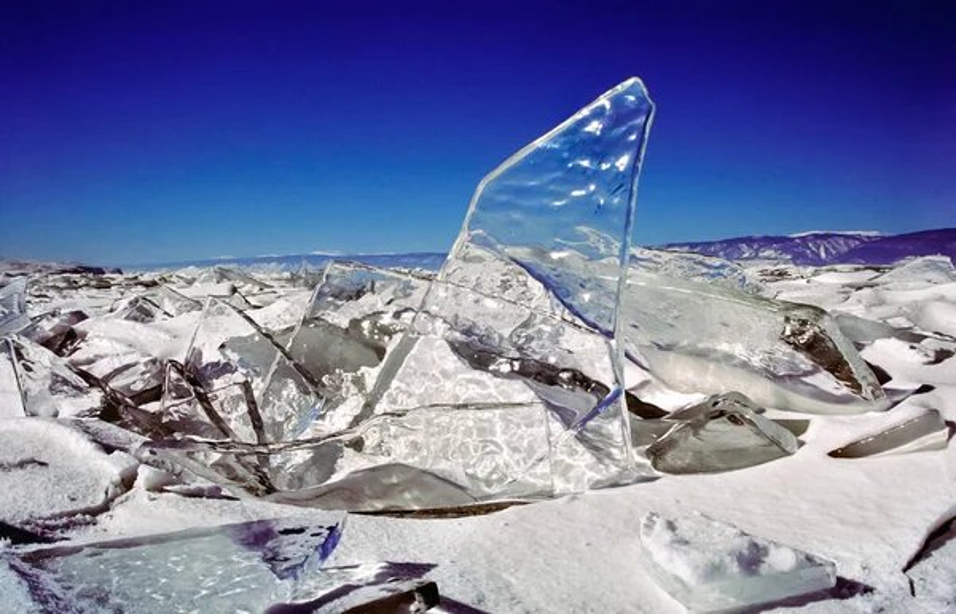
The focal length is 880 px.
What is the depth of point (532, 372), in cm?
194.5
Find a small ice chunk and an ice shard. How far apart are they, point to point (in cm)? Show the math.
Small ice chunk: pixel (719, 439), depth ≈ 170.9 cm
Ice shard: pixel (469, 343), depth ≈ 197.9 cm
Difference across the image ≈ 51.7 cm
Depth difference = 197.9 − 170.9 = 27.0 cm
Distance = √(difference across the image² + depth difference²) = √(51.7² + 27.0²) = 58.3 cm
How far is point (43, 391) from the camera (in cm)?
213.1
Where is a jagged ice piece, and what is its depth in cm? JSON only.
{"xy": [743, 348], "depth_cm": 214.0}
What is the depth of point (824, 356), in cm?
210.3
